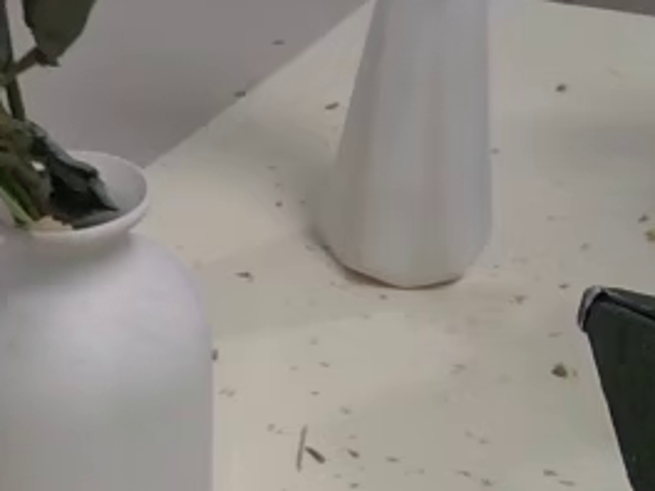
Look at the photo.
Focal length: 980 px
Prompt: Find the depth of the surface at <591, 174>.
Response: Approx. 56.8 centimetres

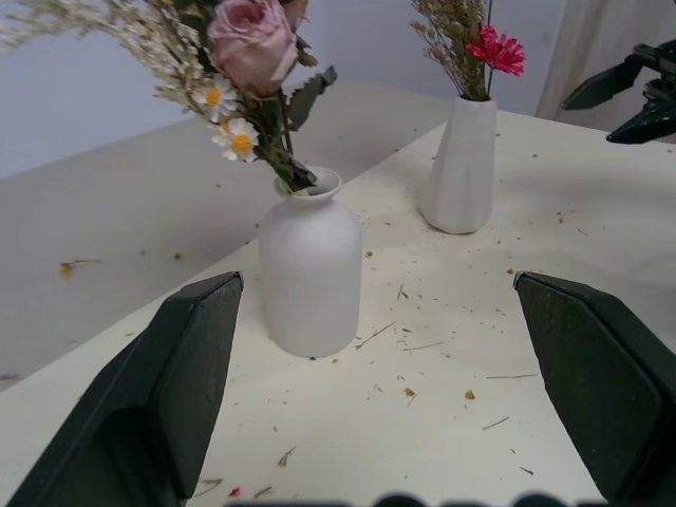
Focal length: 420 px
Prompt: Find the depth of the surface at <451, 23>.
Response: Approx. 36.0 centimetres

